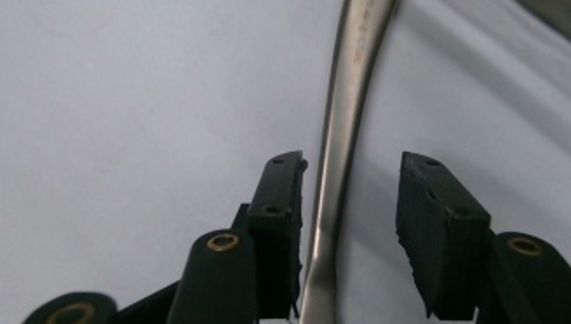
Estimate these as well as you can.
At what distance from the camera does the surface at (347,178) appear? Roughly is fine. 0.12 metres
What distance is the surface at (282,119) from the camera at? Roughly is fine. 0.13 metres
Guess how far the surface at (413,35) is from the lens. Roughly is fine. 0.13 metres
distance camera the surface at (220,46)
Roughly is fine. 0.14 metres
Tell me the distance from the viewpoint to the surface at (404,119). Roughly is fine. 0.13 metres
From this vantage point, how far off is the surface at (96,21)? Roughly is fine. 0.14 metres
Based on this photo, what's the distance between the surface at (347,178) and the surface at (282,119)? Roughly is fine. 0.03 metres
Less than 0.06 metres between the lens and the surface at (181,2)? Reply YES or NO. NO
